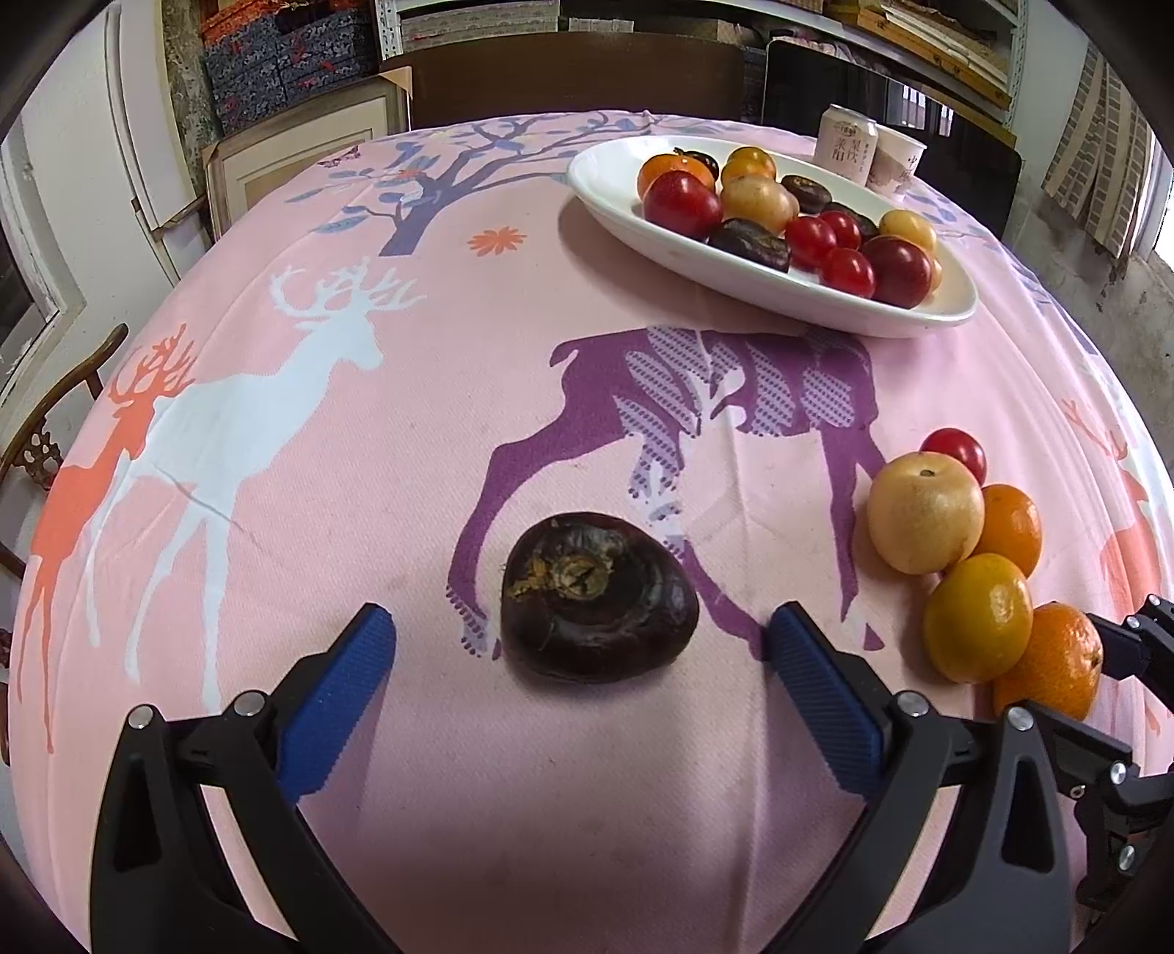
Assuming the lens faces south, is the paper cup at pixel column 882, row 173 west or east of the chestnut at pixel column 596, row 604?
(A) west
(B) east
A
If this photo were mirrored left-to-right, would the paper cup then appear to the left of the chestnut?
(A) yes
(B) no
A
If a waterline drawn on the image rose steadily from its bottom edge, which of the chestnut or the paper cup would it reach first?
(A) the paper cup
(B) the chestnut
B
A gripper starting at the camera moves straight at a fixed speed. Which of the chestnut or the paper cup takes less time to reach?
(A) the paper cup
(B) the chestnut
B
